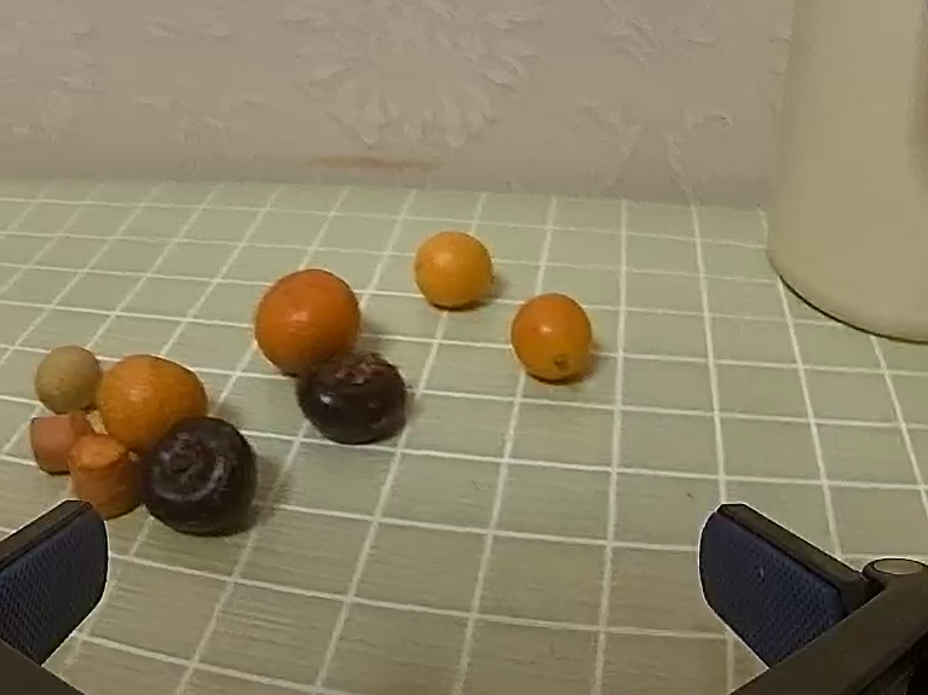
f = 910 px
width check, the dark round fruit at <350, 394> vs 2.1 cm: is it wider
(A) Yes
(B) No
(A) Yes

Estimate the camera's range to the dark round fruit at <350, 394>.
(A) 31.7 cm
(B) 60.4 cm
(A) 31.7 cm

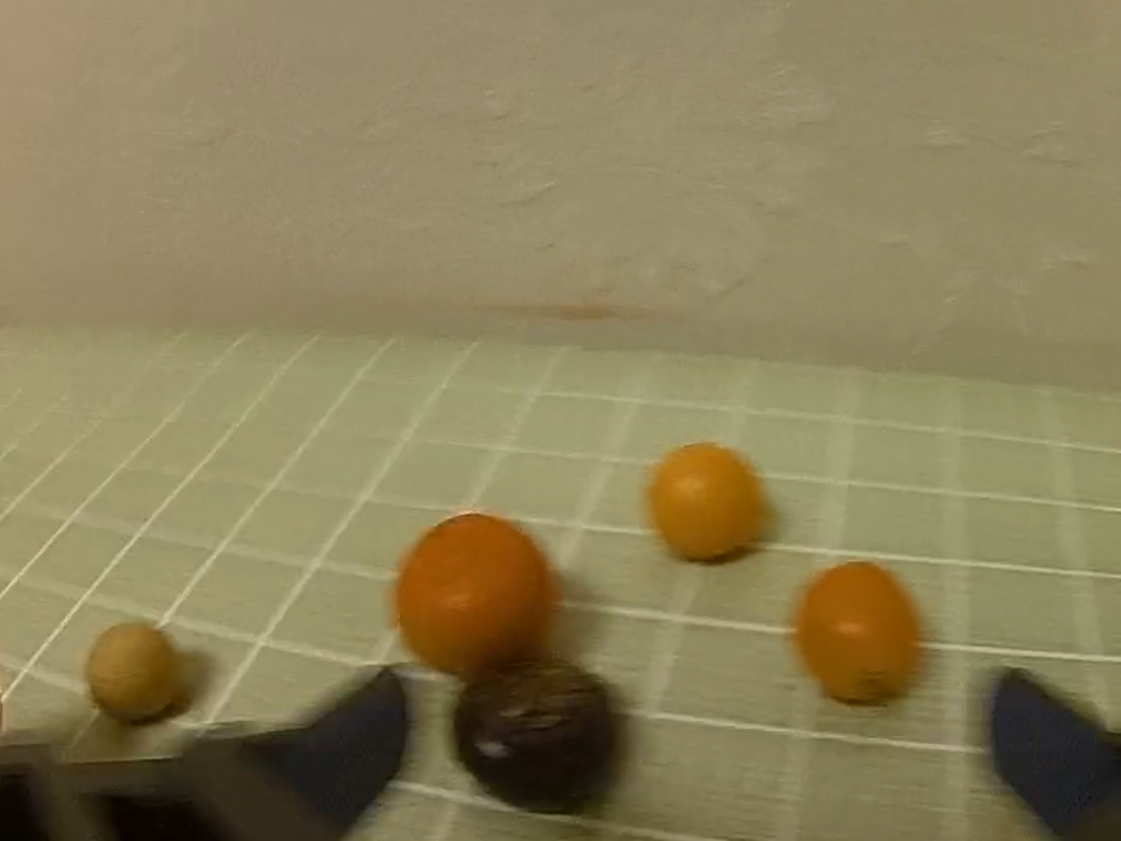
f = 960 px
width check, the dark fruit at <537, 734> vs 5 cm: is it wider
(A) Yes
(B) No
(B) No

Estimate the camera's range to the dark fruit at <537, 734>.
(A) 32.2 cm
(B) 19.9 cm
(B) 19.9 cm

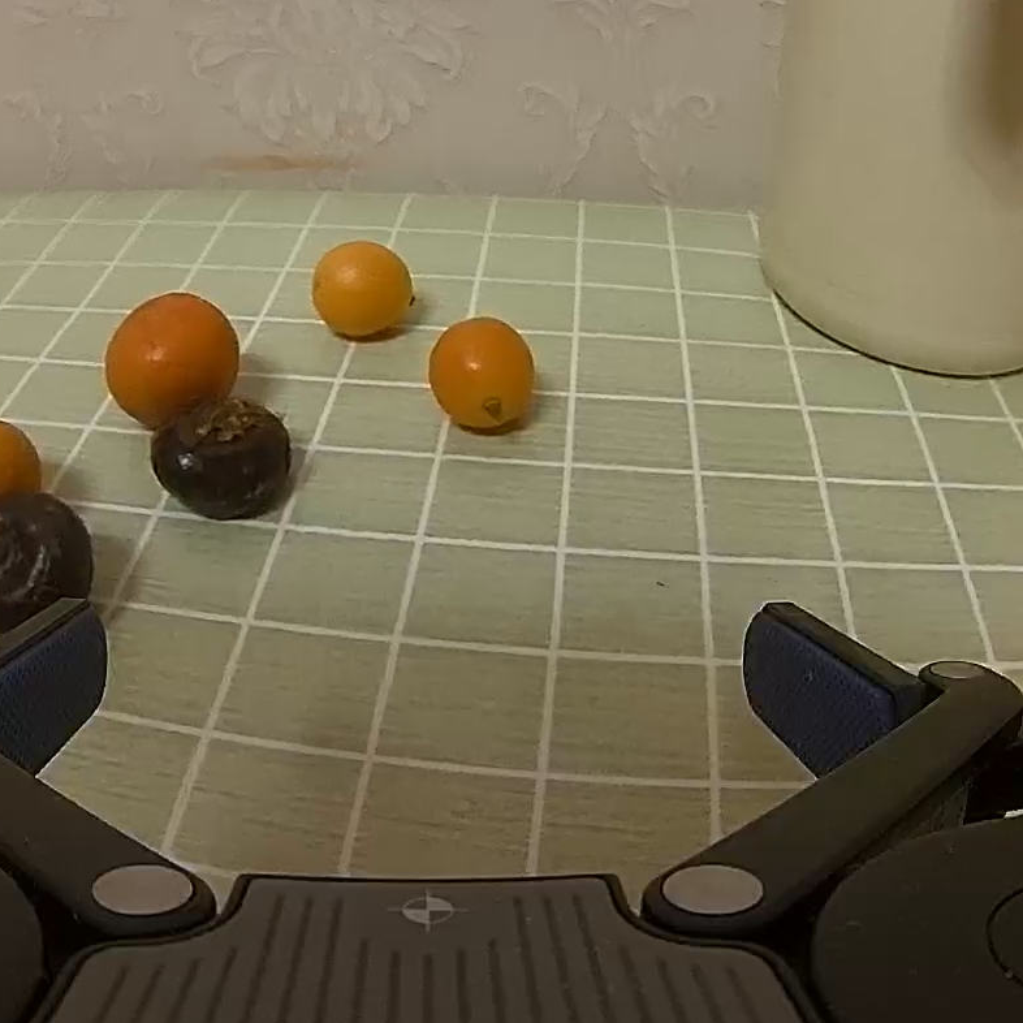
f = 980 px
Estimate the camera's range to the dark round fruit at <223, 454>.
(A) 10.9 cm
(B) 26.0 cm
(C) 7.0 cm
(D) 16.8 cm
(B) 26.0 cm

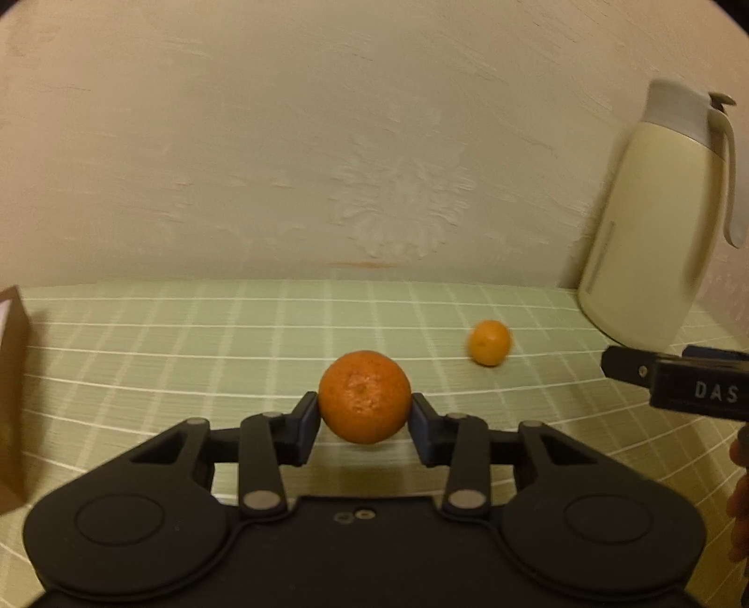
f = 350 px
Estimate the camera's range to the orange fruit at <365, 391>.
(A) 7.2 cm
(B) 13.6 cm
(B) 13.6 cm

